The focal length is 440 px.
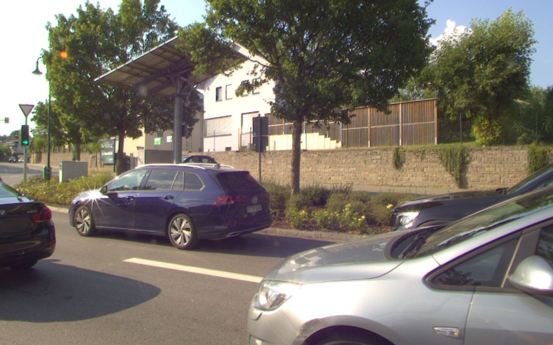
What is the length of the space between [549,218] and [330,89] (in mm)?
8765

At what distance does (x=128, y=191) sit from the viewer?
8.19 metres

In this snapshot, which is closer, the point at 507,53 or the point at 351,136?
the point at 507,53

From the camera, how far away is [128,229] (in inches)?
322

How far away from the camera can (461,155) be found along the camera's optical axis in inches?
853

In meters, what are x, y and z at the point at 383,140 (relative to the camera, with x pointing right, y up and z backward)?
(6.43, 1.88, -27.15)

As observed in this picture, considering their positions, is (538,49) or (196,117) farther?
(538,49)

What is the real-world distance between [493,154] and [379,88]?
43.2 ft

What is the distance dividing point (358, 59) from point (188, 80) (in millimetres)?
7506

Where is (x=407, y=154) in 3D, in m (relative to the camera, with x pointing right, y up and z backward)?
(6.82, 0.92, -23.68)

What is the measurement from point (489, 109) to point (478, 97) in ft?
8.58

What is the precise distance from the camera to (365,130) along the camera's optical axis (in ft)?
91.7

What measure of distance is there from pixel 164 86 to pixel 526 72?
1720 centimetres

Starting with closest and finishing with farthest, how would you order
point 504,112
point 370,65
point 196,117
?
point 370,65, point 196,117, point 504,112

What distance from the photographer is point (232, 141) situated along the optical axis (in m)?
40.8

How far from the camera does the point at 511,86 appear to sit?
851 inches

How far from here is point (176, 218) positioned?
24.8 ft

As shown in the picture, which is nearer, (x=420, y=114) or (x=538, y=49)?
(x=538, y=49)

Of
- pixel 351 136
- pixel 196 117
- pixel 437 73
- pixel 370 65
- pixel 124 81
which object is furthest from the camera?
pixel 351 136

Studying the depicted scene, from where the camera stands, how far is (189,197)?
7.47m

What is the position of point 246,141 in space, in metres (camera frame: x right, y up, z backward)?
(-2.81, 2.72, -39.50)

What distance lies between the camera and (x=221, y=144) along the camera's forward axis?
41.9m

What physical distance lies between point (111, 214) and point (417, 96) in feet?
72.8
